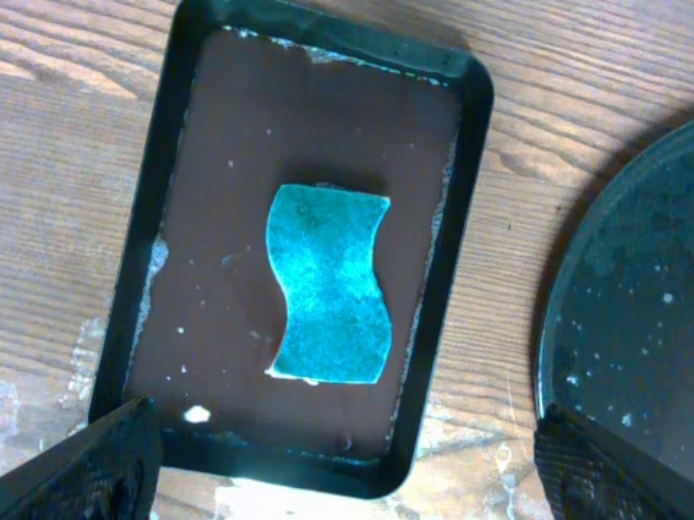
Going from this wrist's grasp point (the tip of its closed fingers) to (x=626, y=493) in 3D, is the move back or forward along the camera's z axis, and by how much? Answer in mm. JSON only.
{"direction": "back", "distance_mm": 29}

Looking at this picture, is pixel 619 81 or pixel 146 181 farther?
pixel 619 81

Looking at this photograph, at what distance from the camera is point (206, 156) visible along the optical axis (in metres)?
0.296

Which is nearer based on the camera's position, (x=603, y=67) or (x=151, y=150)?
(x=151, y=150)

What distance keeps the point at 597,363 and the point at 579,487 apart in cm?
28.2

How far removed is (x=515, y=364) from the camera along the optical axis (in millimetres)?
328

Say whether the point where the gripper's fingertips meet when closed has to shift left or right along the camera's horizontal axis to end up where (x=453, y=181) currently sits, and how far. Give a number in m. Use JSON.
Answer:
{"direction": "right", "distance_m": 0.071}

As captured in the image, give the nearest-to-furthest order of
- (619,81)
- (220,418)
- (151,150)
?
(151,150) → (220,418) → (619,81)

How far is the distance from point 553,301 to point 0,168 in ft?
1.192

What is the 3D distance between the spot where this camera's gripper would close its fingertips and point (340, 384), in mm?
220

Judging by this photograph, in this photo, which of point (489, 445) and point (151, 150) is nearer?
point (151, 150)

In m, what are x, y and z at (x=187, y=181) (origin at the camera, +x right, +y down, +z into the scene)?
(-0.100, -0.050, 0.295)

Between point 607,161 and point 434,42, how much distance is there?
14.9 cm

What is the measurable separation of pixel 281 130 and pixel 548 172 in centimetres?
18.6

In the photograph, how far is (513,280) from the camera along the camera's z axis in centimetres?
32.6

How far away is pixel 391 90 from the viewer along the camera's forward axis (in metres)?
0.308

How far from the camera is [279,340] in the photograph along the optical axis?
0.304 meters

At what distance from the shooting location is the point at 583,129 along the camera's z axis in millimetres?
329

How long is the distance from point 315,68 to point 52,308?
0.225 metres

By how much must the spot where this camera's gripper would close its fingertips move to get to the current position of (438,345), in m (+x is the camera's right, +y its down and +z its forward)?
(0.058, 0.020, 0.198)

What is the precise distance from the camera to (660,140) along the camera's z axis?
1.044 ft

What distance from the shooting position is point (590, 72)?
12.91 inches

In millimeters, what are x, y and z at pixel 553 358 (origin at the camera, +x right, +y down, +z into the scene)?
(141, 68, 320)

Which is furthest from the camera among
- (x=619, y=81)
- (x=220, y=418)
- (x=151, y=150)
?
(x=619, y=81)

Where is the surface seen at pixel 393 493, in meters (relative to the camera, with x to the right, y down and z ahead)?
(0.032, 0.160, 0.319)

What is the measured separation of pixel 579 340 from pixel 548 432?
26.2 cm

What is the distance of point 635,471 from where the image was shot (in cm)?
6.6
